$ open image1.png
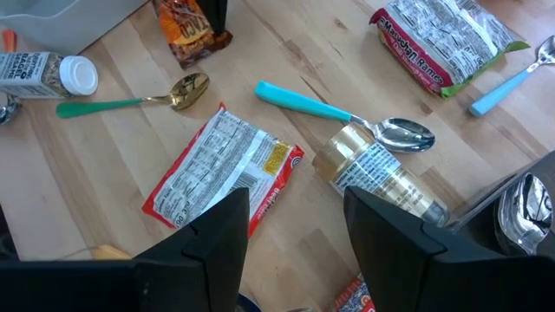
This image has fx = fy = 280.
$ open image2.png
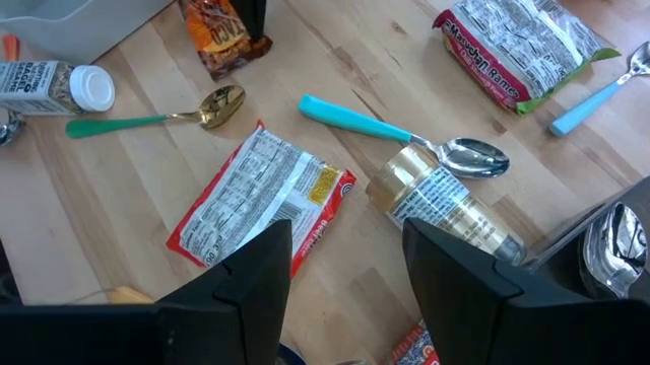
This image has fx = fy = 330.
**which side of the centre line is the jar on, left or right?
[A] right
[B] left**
[B] left

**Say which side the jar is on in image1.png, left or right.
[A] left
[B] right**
[A] left

